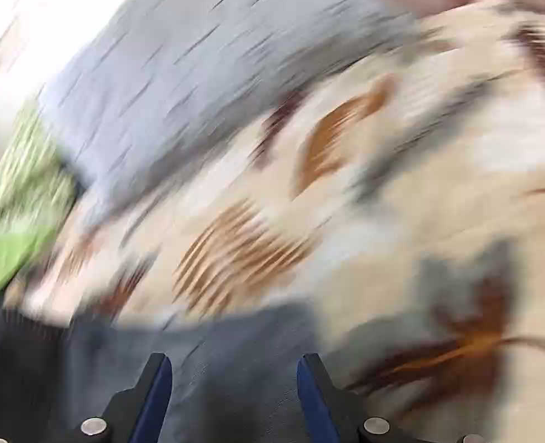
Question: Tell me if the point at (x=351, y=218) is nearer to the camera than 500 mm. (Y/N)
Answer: Y

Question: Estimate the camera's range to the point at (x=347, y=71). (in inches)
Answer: 17.4 in

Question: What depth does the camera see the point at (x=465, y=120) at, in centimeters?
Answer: 25.8 cm

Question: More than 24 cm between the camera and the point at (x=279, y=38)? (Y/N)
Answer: Y

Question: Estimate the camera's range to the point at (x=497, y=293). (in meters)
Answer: 0.152 m

